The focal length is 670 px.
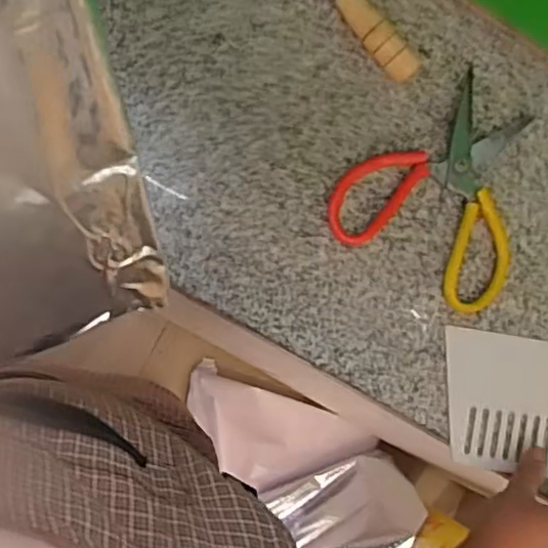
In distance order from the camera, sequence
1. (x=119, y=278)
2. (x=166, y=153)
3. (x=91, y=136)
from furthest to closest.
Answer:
(x=166, y=153), (x=119, y=278), (x=91, y=136)

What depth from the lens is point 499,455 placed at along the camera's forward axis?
0.608m

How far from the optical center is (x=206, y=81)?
0.571m

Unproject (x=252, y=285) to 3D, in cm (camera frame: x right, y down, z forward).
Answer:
(-1.9, 1.0, 56.8)

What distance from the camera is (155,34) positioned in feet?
1.836

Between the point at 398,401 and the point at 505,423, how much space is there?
0.099m

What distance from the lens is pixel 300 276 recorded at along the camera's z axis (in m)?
0.578

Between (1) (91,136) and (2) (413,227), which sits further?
(2) (413,227)

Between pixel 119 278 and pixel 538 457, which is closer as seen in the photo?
pixel 119 278

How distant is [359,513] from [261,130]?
94.4cm

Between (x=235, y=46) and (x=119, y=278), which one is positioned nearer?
(x=119, y=278)

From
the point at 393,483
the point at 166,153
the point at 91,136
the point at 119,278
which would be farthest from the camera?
the point at 393,483

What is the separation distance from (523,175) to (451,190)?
2.89 inches

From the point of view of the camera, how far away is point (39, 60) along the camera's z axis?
19.4 cm

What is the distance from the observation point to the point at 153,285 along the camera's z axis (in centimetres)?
29.2

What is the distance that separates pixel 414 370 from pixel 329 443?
35.62 inches

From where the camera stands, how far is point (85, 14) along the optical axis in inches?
7.37

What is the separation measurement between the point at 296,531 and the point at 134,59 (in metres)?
1.047

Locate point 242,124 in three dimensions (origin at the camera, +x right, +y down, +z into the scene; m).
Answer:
(-0.028, -0.123, 0.575)

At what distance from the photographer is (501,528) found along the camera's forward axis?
0.541m

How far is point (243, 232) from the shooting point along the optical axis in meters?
0.569

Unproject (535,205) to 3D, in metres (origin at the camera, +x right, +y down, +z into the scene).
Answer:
(0.228, -0.058, 0.644)

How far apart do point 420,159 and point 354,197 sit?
0.205ft
